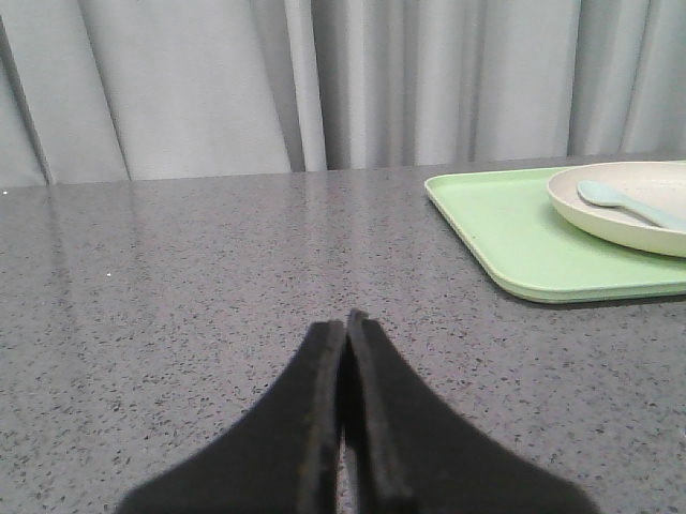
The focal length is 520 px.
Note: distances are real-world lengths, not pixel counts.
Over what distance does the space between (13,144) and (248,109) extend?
273 millimetres

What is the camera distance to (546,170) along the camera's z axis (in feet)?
1.85

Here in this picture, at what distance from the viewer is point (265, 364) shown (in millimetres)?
275

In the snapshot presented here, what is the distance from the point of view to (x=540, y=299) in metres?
0.32

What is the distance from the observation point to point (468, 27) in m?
0.60

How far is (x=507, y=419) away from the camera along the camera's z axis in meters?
0.23

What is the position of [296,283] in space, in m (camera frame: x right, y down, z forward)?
(-0.033, 0.035, 0.362)

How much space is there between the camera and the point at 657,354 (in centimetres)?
27.0

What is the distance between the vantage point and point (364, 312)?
315 mm

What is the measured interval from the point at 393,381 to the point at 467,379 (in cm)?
18.2

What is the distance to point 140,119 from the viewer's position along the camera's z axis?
61.3cm

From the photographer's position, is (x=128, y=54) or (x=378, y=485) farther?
(x=128, y=54)

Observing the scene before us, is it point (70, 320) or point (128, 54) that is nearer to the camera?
point (70, 320)

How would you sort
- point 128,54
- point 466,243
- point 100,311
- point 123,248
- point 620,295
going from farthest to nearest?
point 128,54
point 123,248
point 466,243
point 100,311
point 620,295

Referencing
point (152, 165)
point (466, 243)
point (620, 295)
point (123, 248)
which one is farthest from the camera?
point (152, 165)

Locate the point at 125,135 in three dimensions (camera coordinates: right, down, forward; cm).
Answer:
(-25.5, -11.5, 62.0)

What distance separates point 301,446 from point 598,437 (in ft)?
0.64

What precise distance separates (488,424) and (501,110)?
1.615 ft

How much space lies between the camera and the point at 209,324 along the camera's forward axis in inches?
12.39

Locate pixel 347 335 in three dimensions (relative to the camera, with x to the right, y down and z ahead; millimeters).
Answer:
(1, 22, 110)

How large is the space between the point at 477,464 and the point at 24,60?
0.66 metres

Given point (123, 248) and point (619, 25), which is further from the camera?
point (619, 25)

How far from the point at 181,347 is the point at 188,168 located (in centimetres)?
38.6
